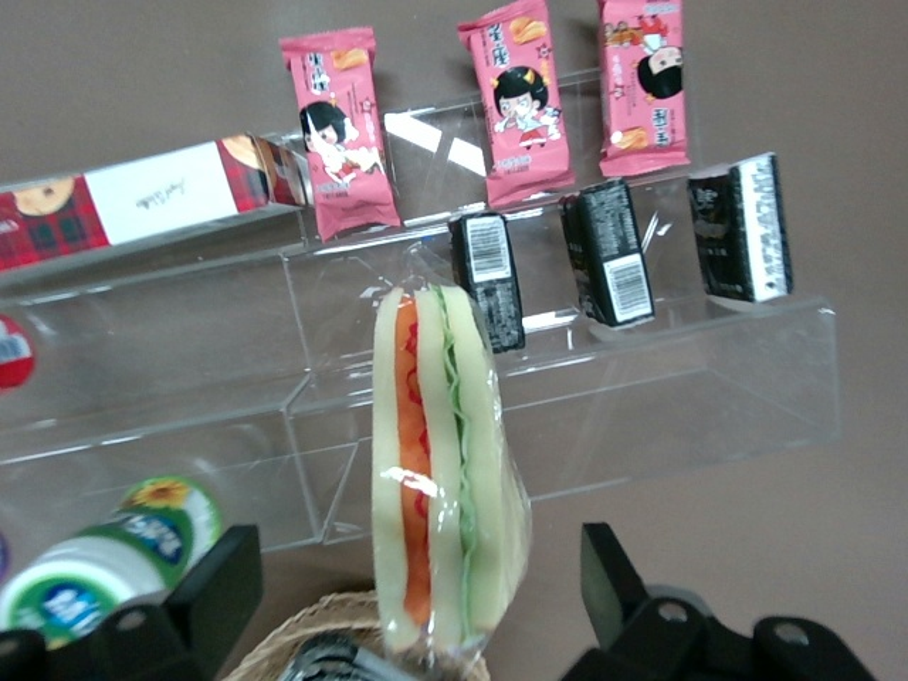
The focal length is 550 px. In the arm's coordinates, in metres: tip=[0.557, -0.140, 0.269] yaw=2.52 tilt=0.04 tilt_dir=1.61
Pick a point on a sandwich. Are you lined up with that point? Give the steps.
Sandwich: pixel (449, 497)
Going straight down, the gripper lands at: (432, 451)
Offset right in the image ≈ 0.005 m
Offset up in the image ≈ -0.015 m
Image right, in the arm's axes = (cos(yaw), sin(yaw)) = (cos(2.52), sin(2.52)) = (-0.813, 0.582)
Image up, in the arm's axes = (-sin(yaw), cos(yaw)) = (-0.582, -0.813)
Move = offset right · image right + offset up · image up = 0.005 · (-0.813, 0.582) + (-0.015) · (-0.582, -0.813) = (0.005, 0.015) m
Target = tip + move = (0.557, -0.140) + (0.005, 0.015) = (0.562, -0.125) m
Length of the move = √(0.005² + 0.015²) = 0.016 m
Lined up (within 0.02 m)? 0.016 < 0.02, so yes
